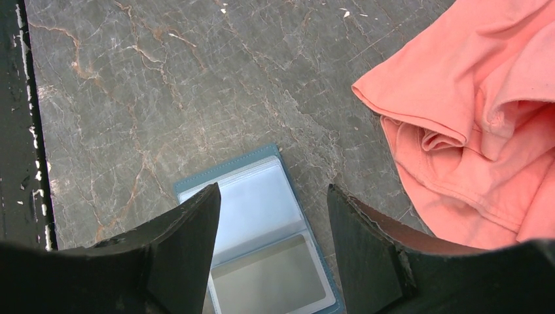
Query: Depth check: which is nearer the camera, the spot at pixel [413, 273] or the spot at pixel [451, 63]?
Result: the spot at pixel [413, 273]
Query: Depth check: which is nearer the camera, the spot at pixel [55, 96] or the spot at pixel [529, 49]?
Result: the spot at pixel [529, 49]
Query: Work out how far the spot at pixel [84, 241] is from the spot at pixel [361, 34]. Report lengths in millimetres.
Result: roughly 334 mm
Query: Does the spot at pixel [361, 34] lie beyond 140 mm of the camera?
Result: yep
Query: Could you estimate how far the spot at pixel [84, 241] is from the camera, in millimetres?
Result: roughly 260 mm
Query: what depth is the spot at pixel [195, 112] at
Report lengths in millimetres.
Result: roughly 278 mm
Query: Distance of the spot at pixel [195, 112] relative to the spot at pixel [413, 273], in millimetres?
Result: roughly 255 mm
